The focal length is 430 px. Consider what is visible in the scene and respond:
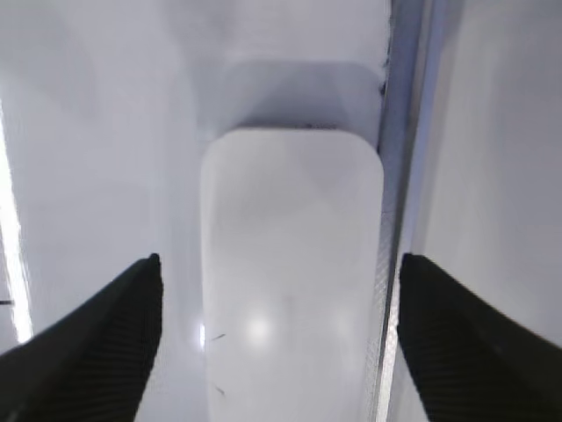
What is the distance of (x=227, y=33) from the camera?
153 mm

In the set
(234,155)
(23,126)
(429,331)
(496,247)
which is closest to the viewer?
(429,331)

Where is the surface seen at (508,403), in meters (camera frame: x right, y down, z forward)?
(0.034, 0.032, 0.066)

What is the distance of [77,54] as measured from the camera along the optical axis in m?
0.155

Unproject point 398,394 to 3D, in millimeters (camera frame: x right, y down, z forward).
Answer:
(60, 104, 227)

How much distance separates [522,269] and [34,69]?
0.219 meters

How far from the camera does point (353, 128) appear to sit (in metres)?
0.165

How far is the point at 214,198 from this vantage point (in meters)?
0.143

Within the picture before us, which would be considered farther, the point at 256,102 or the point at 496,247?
the point at 496,247

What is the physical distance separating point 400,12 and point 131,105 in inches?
4.05

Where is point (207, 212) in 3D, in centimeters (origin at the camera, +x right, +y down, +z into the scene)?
(-2.5, 0.6, 14.4)

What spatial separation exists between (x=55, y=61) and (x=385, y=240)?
14.3 centimetres

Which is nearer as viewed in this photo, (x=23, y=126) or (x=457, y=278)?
(x=23, y=126)

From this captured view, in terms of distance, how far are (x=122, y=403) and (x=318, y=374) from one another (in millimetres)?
99

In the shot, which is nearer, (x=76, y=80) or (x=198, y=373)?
(x=76, y=80)

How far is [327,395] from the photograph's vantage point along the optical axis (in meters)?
0.173

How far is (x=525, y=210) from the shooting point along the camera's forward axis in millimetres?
189

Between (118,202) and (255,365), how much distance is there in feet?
0.277

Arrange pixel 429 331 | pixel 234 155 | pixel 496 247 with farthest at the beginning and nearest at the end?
pixel 496 247, pixel 234 155, pixel 429 331

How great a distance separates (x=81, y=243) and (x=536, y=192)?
0.637ft

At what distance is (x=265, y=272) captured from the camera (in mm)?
150

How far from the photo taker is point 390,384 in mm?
224

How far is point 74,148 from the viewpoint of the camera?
0.550 ft
